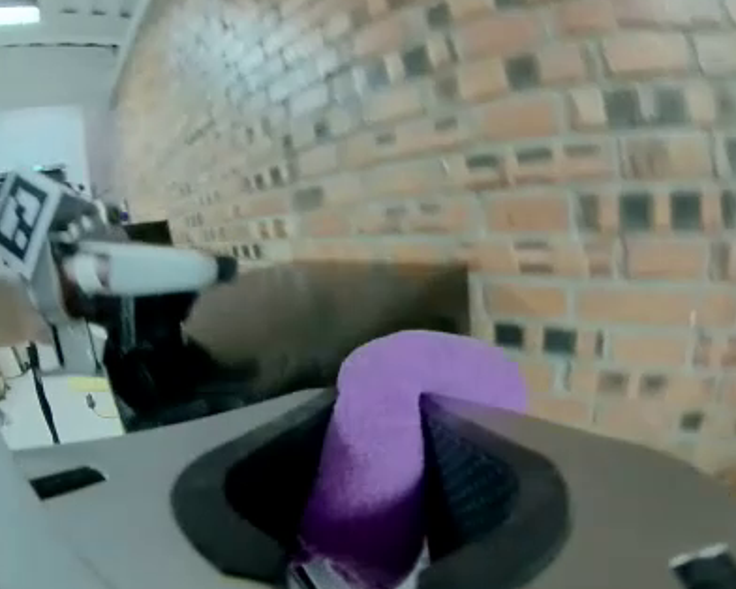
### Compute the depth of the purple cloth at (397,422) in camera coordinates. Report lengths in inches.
Approx. 3.9 inches.

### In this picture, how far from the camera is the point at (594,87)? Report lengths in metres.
Approx. 0.225 metres.

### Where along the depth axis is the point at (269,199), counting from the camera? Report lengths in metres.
Approx. 0.643 metres.

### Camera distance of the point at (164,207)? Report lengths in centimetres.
Approx. 117.7 centimetres.

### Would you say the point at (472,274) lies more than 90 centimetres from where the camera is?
No.

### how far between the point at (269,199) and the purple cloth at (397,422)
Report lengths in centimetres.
Approx. 65.9 centimetres.

